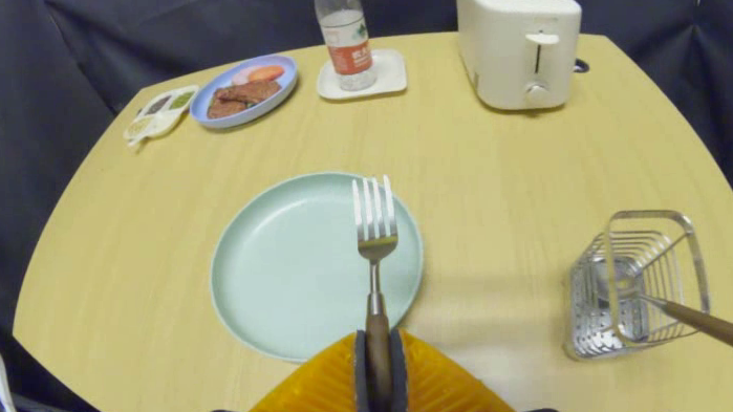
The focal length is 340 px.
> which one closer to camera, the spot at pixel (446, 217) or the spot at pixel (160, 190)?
spot at pixel (446, 217)
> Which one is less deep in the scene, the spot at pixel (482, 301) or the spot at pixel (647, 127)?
spot at pixel (482, 301)
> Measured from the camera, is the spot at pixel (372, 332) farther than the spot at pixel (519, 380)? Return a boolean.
false
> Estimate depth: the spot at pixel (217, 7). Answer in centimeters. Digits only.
62.9
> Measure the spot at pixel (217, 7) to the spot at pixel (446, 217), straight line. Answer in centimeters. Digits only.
78.5
